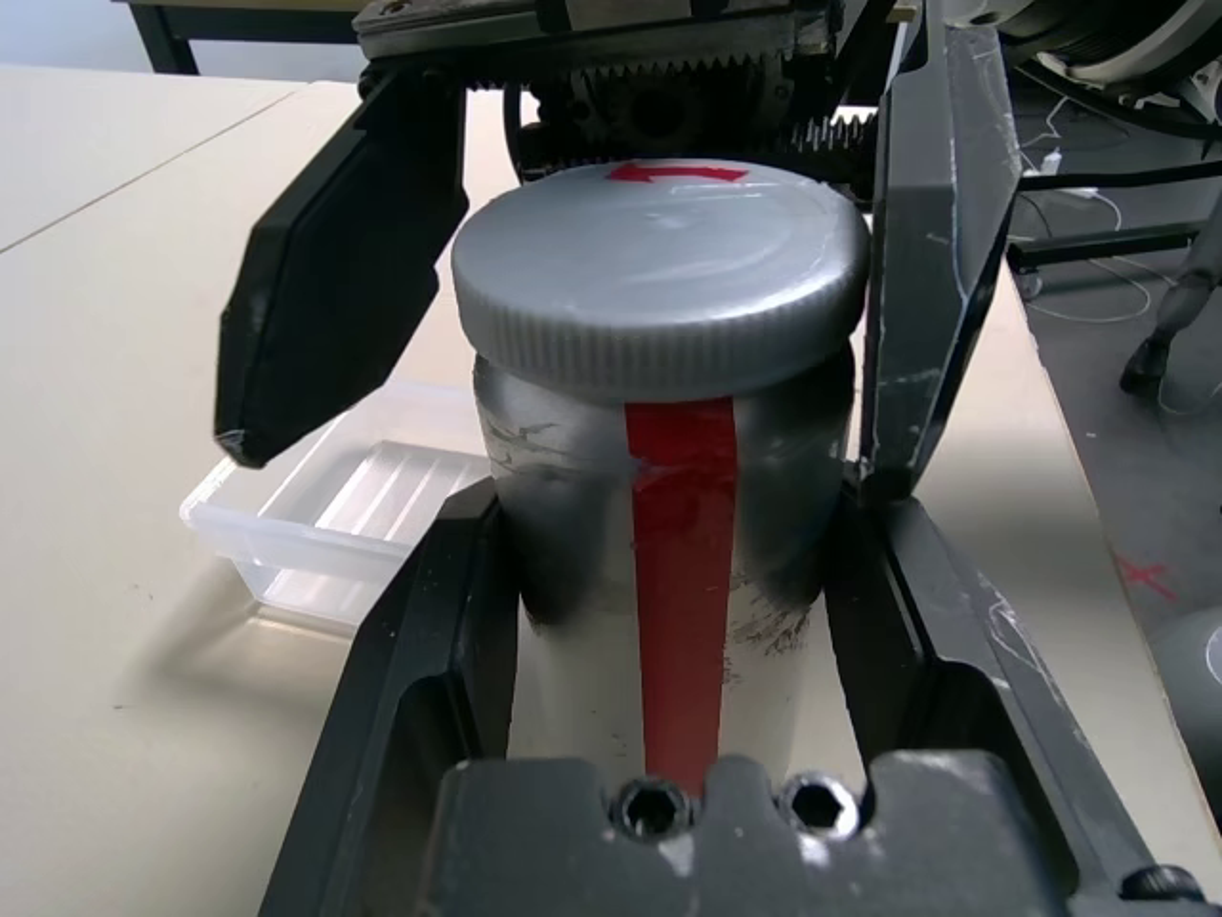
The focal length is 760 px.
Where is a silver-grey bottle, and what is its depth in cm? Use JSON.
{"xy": [661, 476], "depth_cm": 8.6}
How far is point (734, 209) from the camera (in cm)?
9.7
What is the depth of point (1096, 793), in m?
0.06
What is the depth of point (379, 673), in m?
0.08
